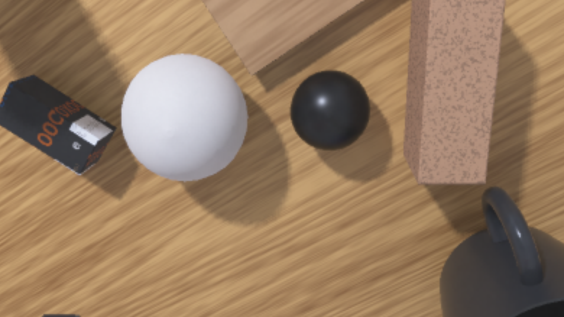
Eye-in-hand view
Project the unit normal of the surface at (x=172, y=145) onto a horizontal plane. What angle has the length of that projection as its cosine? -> 79 deg
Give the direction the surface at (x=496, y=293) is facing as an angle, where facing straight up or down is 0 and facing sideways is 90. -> 89 deg
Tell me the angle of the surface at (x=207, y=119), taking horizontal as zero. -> 34 deg
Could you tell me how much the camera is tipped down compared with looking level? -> 73 deg
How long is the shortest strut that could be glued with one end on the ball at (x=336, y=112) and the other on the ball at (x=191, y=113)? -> 23 millimetres
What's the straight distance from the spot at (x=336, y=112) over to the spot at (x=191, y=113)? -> 72 millimetres
